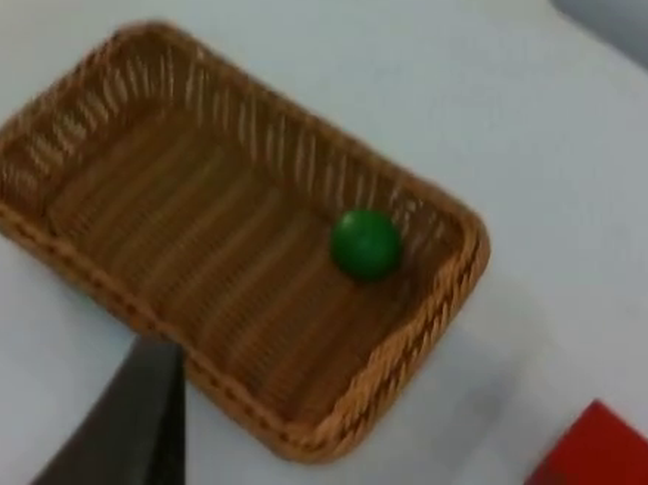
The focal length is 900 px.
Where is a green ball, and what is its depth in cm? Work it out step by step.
Position in the image: (366, 242)
Opposite edges: (331, 244), (400, 244)
Apparent span = 400 - 331 = 69 px
Actual span: about 4.3 cm
Distance from the camera = focal length * actual span / apparent span = 900 * 4.3 / 69 = 56.1 cm
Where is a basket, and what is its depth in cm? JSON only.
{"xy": [176, 189], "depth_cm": 62.5}
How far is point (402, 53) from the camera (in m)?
0.733
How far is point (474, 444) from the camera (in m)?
0.530
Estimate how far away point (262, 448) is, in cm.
52.4
